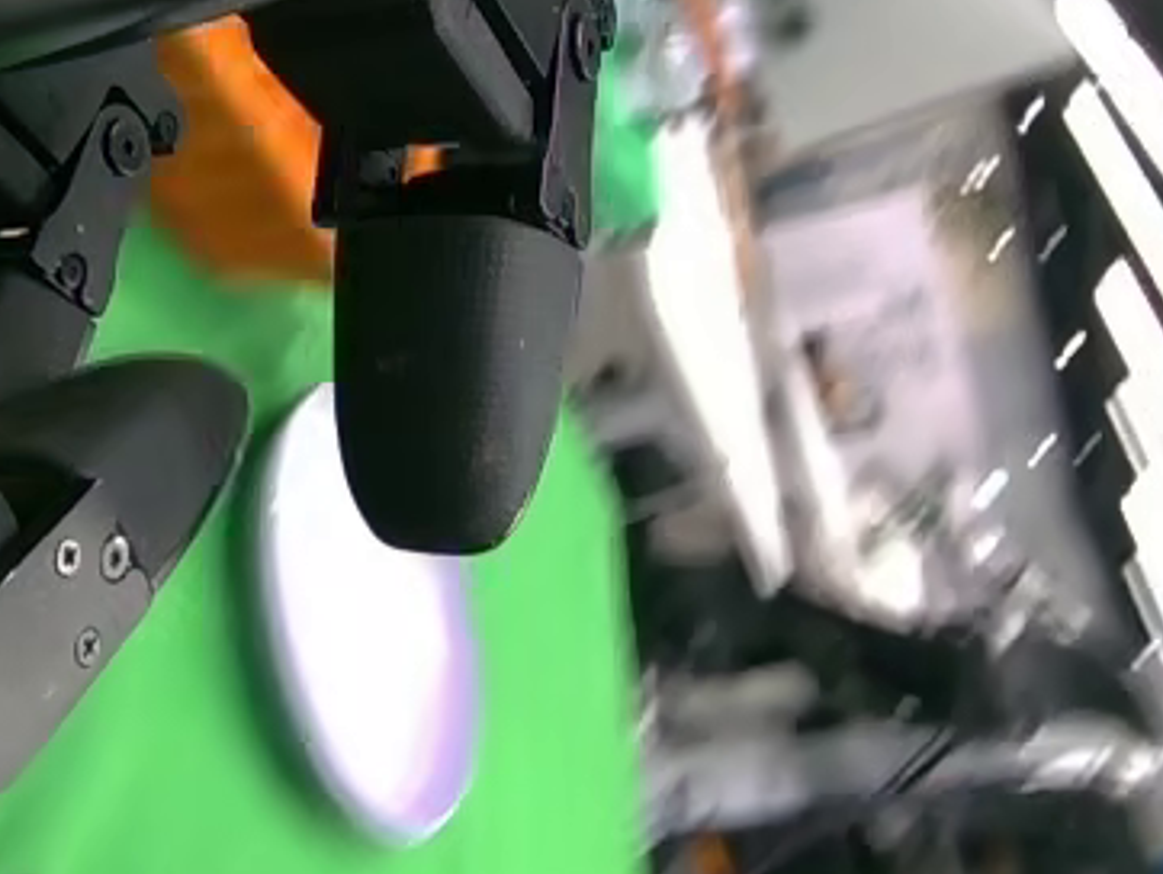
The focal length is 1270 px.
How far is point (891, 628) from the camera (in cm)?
194.4
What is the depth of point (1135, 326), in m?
5.285
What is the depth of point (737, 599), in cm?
198.2
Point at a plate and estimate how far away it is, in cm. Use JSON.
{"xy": [380, 634], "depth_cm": 57.7}
